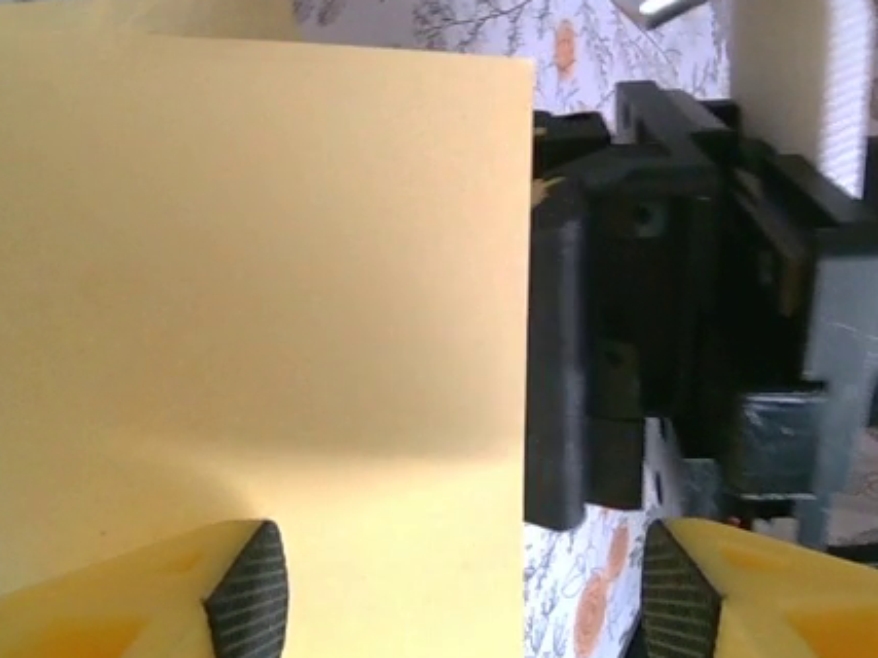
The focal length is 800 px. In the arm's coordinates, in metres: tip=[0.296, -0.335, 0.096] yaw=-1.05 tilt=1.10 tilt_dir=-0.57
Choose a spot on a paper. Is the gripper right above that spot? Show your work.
Paper: pixel (299, 270)
Going straight down, the gripper lands at: (63, 467)
Error right in the image ≈ -0.011 m, after correcting for the viewing angle (in raw pixels, the point is right of the landing spot)
Error up in the image ≈ 0.034 m
Image right, in the arm's axes = (cos(yaw), sin(yaw)) = (cos(-1.05), sin(-1.05)) = (0.498, -0.867)
Image up, in the arm's axes = (-sin(yaw), cos(yaw)) = (0.867, 0.498)
Move = error right * image right + error up * image up = -0.011 * (0.498, -0.867) + 0.034 * (0.867, 0.498) = (0.024, 0.026) m
New position = tip + move = (0.296, -0.335) + (0.024, 0.026) = (0.320, -0.309) m
Length of the move = sqrt(0.024^2 + 0.026^2) = 0.035 m
Lined up (within 0.02 m)? 0.035 >= 0.02, so no
